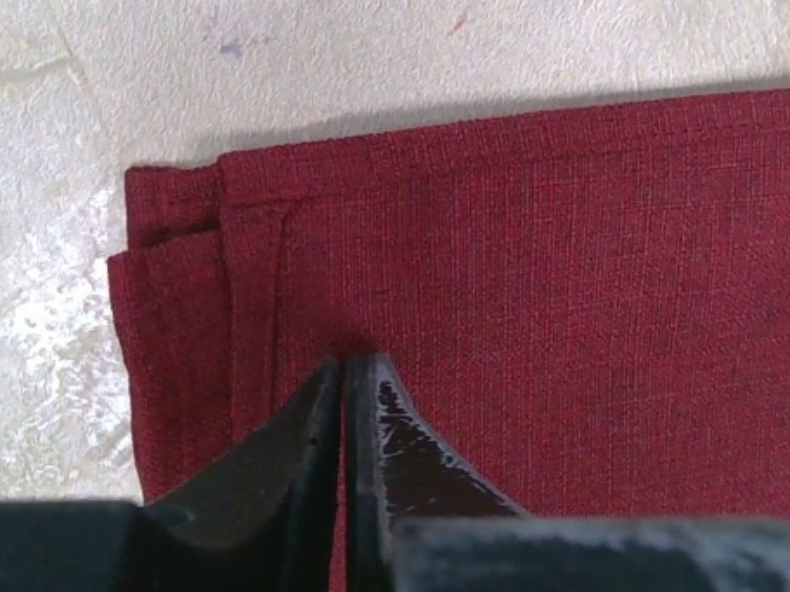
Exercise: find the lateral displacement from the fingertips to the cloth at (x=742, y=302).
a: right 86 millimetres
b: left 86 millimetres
a: right 86 millimetres
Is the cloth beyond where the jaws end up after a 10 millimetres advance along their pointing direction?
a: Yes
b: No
a: Yes
